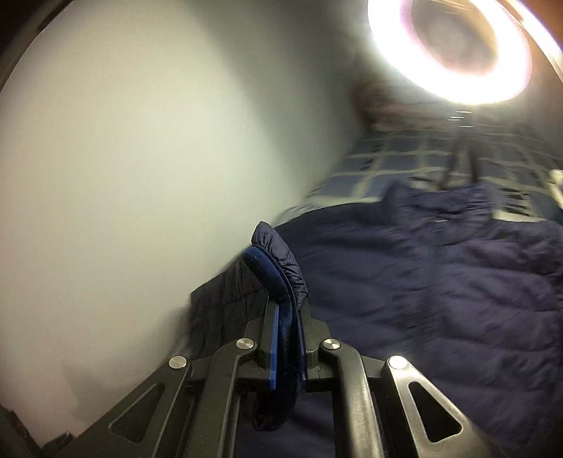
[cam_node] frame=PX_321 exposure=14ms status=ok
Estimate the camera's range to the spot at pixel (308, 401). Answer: about 0.187 meters
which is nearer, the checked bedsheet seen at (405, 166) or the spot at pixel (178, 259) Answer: the spot at pixel (178, 259)
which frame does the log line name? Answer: the log line names frame PX_321.
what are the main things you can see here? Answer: a jacket, gripper fingers, a ring light, bedding and a wall
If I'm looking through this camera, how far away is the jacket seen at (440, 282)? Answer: about 0.219 meters
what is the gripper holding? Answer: part of the dark blue jacket, like a sleeve
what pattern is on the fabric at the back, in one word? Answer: checked
